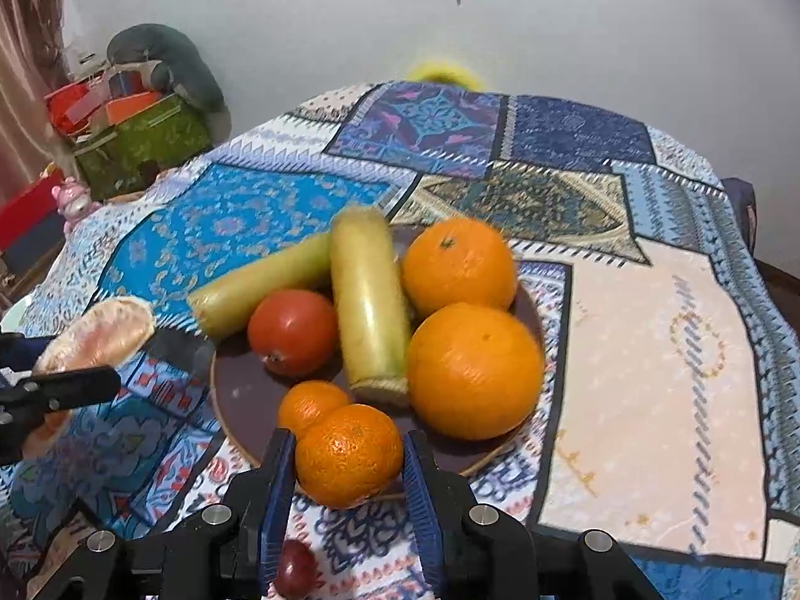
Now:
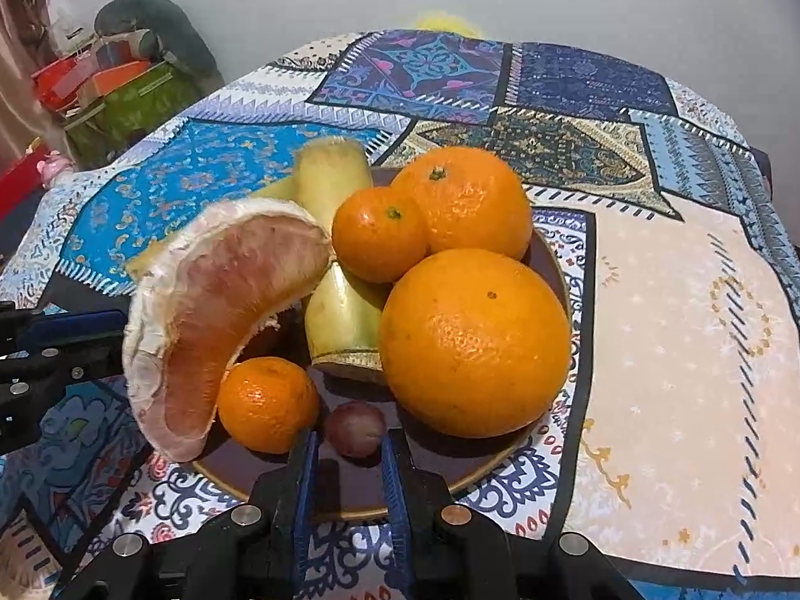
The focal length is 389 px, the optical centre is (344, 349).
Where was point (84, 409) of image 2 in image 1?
[140, 426]
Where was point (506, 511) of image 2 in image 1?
[497, 497]
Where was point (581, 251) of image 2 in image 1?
[559, 297]
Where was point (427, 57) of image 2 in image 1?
[431, 112]
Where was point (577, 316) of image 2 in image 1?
[553, 351]
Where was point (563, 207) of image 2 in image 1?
[546, 260]
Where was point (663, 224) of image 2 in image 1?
[632, 269]
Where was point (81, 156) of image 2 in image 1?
[91, 183]
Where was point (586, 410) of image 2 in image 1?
[559, 423]
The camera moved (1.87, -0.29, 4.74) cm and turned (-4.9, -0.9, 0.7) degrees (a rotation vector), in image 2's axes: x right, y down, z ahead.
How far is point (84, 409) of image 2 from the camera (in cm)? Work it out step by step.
In image 1: (140, 426)
Lens distortion: too large to triangulate
Estimated depth ≈ 18.5 cm
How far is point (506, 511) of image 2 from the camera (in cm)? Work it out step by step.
In image 1: (497, 497)
Lens distortion: too large to triangulate
Estimated depth ≈ 12.1 cm
